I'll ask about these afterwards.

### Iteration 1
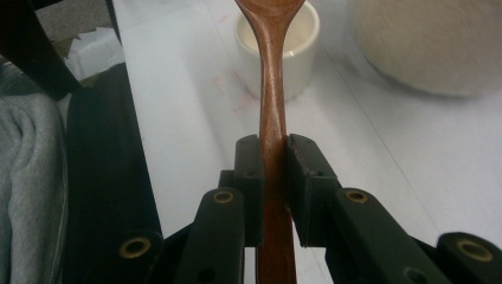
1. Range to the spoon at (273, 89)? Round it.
roughly 10 centimetres
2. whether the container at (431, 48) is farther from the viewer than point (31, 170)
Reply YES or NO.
NO
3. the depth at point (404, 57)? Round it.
roughly 19 centimetres

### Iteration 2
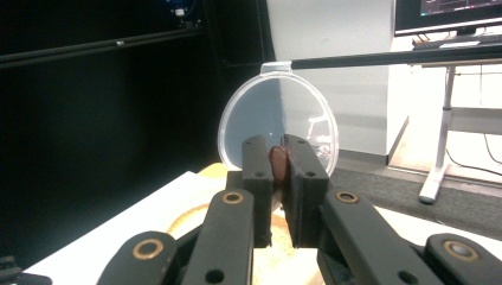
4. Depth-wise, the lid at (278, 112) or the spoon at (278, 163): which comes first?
the spoon
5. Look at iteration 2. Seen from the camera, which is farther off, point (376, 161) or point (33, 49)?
point (376, 161)
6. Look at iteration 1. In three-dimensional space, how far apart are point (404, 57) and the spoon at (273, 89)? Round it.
roughly 15 centimetres

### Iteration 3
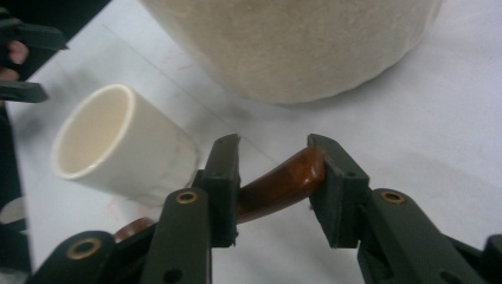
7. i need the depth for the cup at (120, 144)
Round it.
roughly 13 centimetres
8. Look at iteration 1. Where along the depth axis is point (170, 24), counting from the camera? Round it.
roughly 29 centimetres
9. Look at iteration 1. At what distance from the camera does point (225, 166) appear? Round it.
roughly 23 centimetres
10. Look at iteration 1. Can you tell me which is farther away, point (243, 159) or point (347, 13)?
point (347, 13)
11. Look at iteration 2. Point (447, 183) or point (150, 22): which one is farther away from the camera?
point (447, 183)
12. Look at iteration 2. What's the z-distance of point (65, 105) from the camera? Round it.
roughly 102 centimetres
